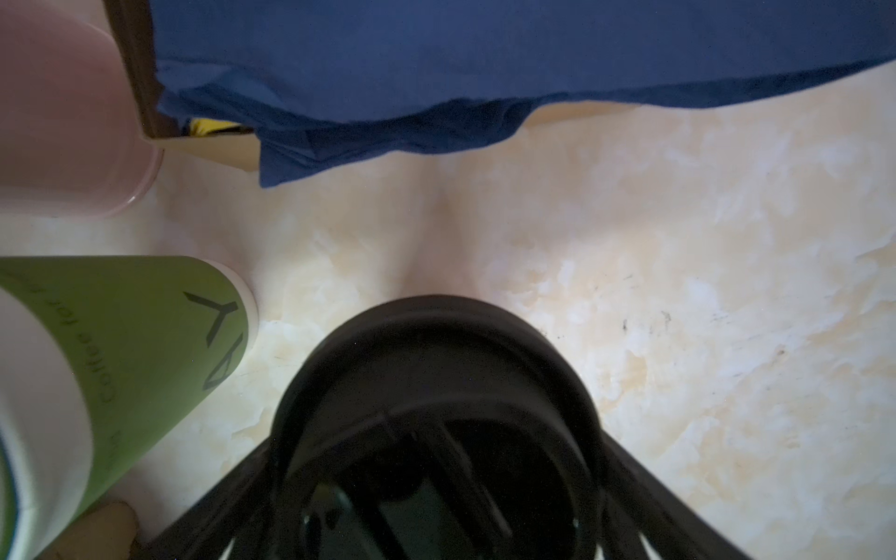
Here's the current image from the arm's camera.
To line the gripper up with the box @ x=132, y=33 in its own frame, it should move 104 millimeters left and 107 millimeters up.
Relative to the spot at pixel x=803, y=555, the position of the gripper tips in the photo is higher.
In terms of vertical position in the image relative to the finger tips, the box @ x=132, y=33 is further up.
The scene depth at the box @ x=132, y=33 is 105 millimeters.
